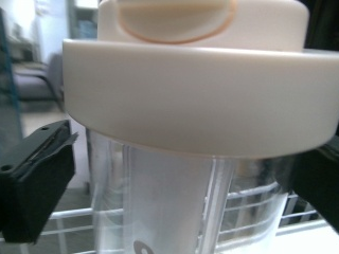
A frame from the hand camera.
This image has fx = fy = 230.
Can you tell if the spot at pixel [47, 96] is more than 6 m away from the camera?
1. Yes 2. No
2. No
Distance, the spot at pixel [42, 40] to the spot at pixel [0, 69]?
1. 0.84 m 2. 1.47 m 3. 2.58 m
3. 2.58 m
Which is the closer of the two, the spot at pixel [39, 46] or the spot at pixel [0, 69]?
1. the spot at pixel [0, 69] 2. the spot at pixel [39, 46]
1. the spot at pixel [0, 69]
Straight-line distance, the spot at pixel [22, 26] to the spot at pixel [41, 45]?
1. 0.35 m 2. 0.08 m 3. 0.16 m
1. 0.35 m
